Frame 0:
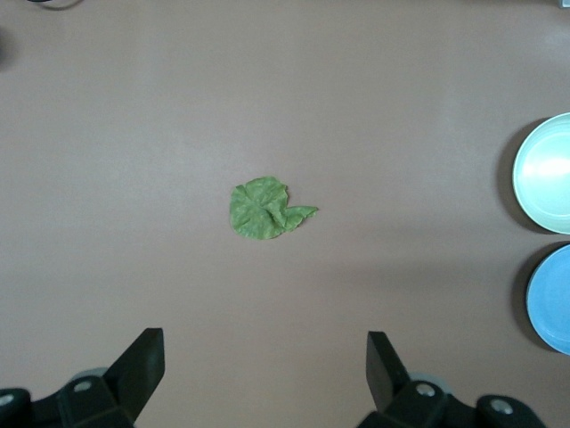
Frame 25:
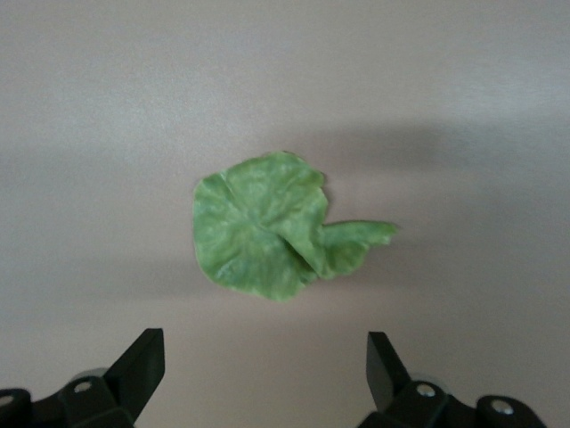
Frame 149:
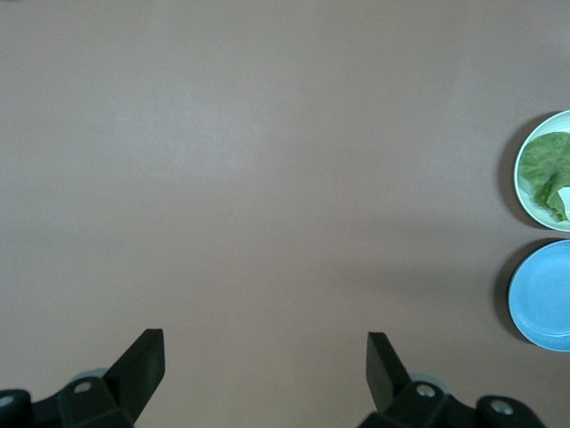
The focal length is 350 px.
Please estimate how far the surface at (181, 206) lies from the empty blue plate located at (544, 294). Best guess: 66.0 cm.
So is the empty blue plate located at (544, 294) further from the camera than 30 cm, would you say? Yes.
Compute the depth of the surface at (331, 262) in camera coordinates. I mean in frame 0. Close to 60.1 cm.
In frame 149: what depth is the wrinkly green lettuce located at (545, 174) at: It's 57.2 cm away.
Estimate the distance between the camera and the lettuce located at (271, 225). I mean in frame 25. 25.0 cm from the camera.
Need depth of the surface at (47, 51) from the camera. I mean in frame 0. That's 59.1 cm.
